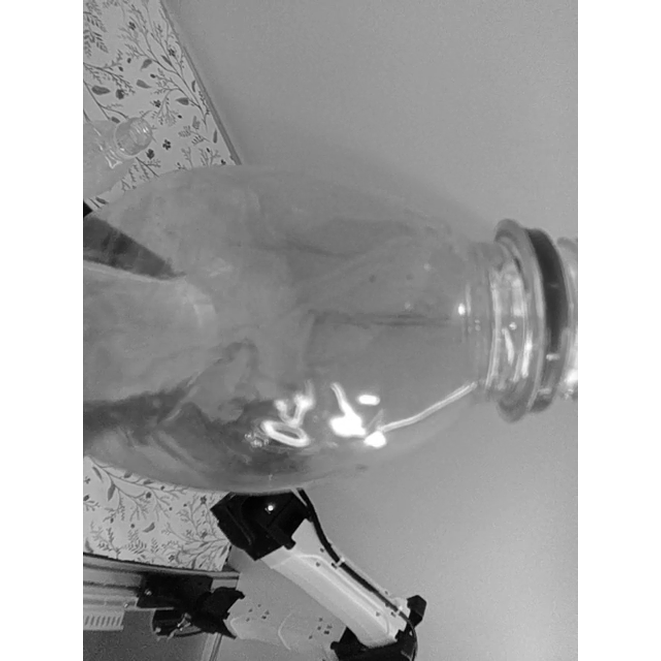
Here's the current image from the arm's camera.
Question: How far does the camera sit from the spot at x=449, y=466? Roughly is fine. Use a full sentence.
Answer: Seen from the camera, the spot at x=449, y=466 lies at a depth of 0.70 metres.

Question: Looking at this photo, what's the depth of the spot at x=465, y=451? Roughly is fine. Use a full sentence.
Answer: Along the camera's viewing axis, the spot at x=465, y=451 is 0.71 metres out.

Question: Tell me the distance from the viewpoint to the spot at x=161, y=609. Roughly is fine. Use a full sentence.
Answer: The spot at x=161, y=609 appears at a camera distance of 0.43 metres.

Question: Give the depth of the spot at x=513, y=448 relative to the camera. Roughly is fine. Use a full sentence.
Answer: The range from the camera to the spot at x=513, y=448 is 0.68 metres.

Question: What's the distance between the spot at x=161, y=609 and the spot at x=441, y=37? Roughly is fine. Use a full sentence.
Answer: The direct distance between the spot at x=161, y=609 and the spot at x=441, y=37 works out to 1.03 metres.

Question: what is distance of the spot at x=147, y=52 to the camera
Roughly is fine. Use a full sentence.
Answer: The spot at x=147, y=52 lies at roughly 0.37 metres from the camera.

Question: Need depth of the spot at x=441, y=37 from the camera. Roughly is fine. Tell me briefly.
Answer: The scene depth at the spot at x=441, y=37 is 0.38 metres.

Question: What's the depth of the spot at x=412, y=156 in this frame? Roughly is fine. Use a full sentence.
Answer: The z-distance from the camera to the spot at x=412, y=156 is 0.57 metres.

